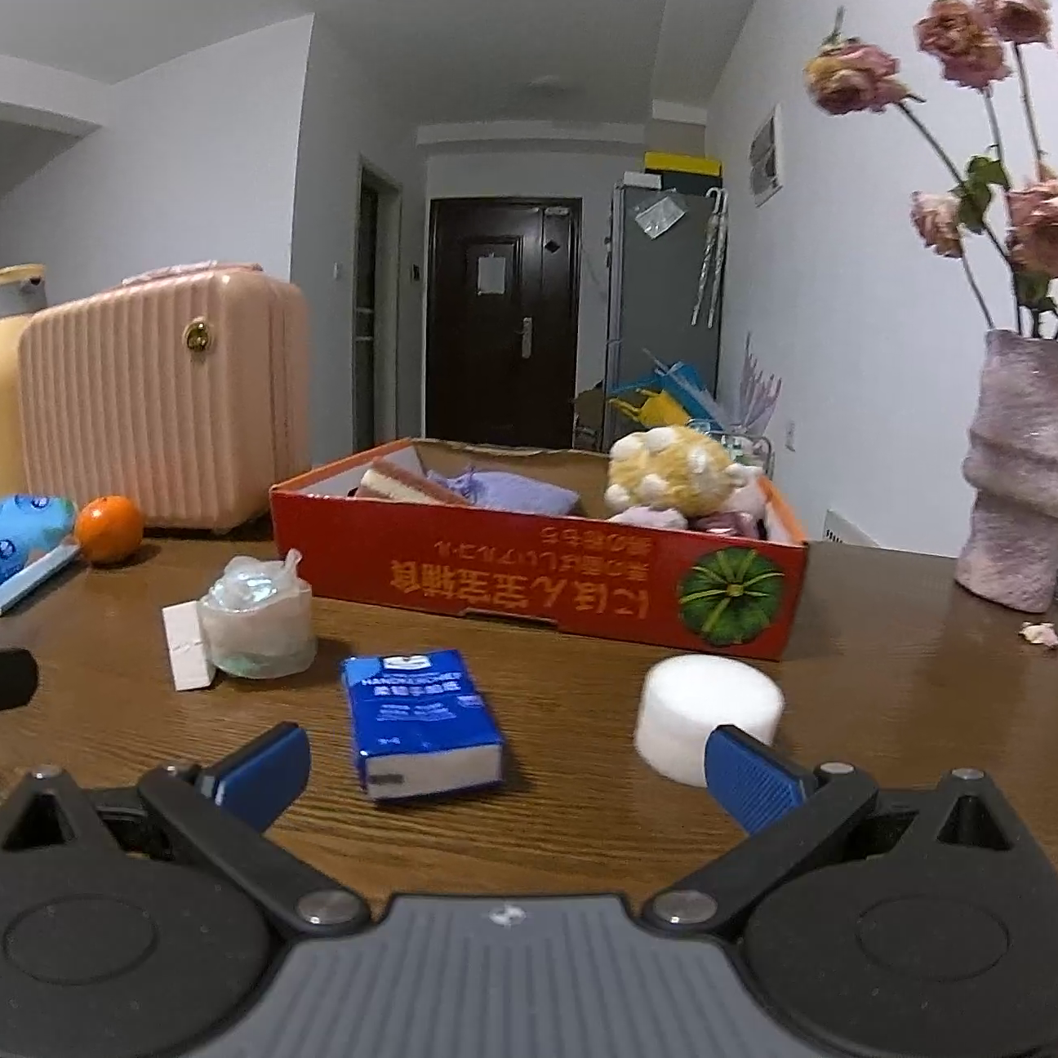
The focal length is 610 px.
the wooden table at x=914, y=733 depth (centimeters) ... 25.4
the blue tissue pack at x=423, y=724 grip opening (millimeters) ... 53
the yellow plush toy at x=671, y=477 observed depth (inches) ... 13.3
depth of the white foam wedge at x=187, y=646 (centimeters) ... 27.8
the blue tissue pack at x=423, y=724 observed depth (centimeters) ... 22.1
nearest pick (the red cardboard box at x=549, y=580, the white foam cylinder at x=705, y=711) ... white foam cylinder
